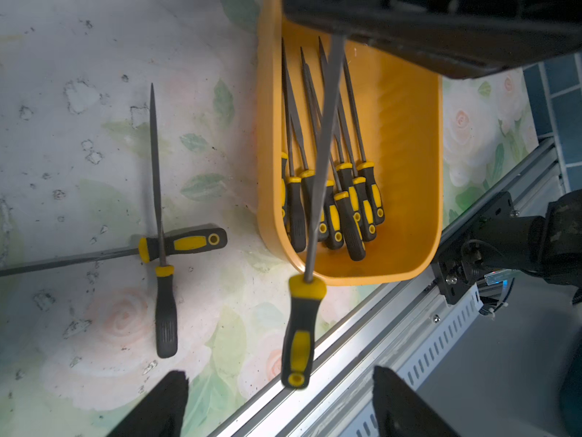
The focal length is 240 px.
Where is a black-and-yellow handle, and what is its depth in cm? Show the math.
Location: (166, 310)
Edges: (165, 266), (167, 357)
Apparent span = √((167 - 165)² + (357 - 266)²) = 91 px
True span ≈ 5.9 cm
Depth = focal length × true span / apparent span = 240 × 5.9 / 91 = 15.6 cm
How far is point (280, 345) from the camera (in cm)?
22.1
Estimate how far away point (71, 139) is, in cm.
15.7
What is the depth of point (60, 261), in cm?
15.5
